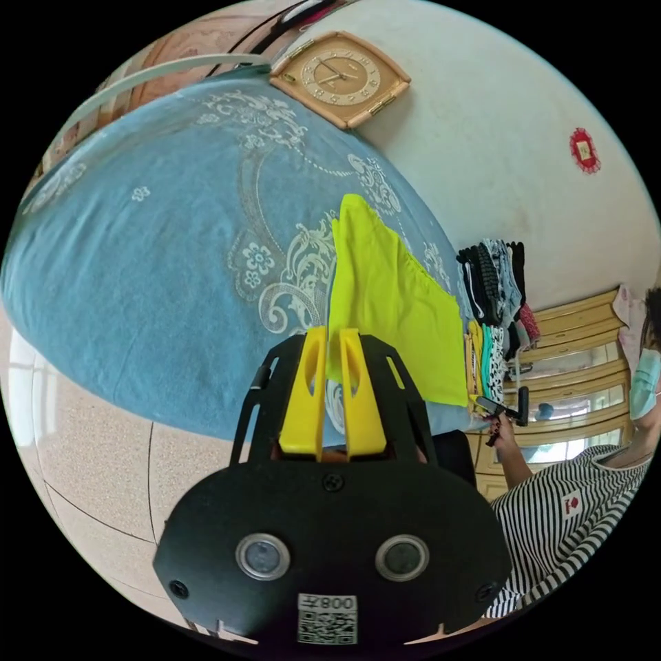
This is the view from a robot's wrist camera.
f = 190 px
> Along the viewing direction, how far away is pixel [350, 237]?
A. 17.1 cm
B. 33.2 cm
B.
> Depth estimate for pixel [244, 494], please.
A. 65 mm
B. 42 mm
B.
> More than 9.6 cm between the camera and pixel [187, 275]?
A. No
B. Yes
B.
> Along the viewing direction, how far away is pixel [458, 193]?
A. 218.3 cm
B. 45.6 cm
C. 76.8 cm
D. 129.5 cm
C.
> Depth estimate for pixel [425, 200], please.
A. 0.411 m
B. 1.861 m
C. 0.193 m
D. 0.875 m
D.
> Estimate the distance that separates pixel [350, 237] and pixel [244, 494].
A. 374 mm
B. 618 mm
A.
